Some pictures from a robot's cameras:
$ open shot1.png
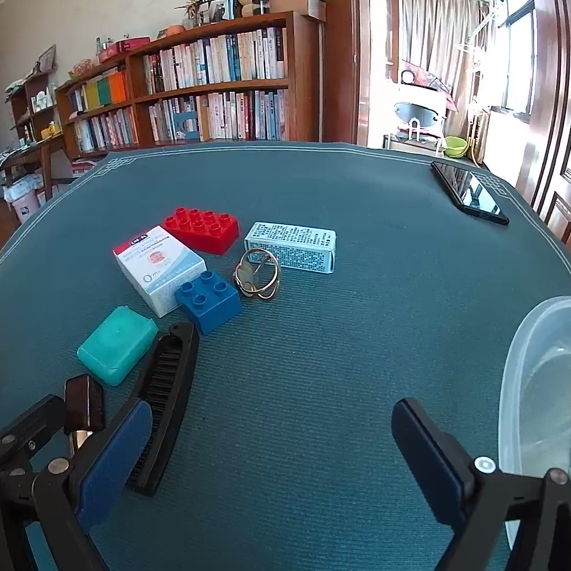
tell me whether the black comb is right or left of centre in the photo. left
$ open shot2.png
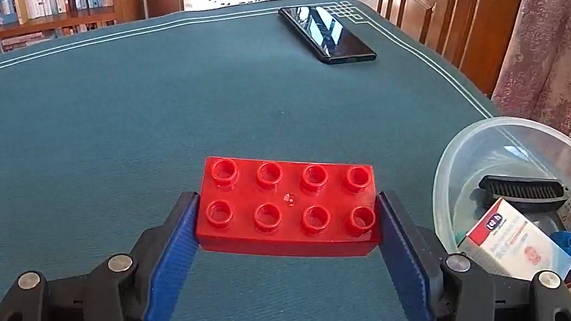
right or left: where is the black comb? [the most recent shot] right
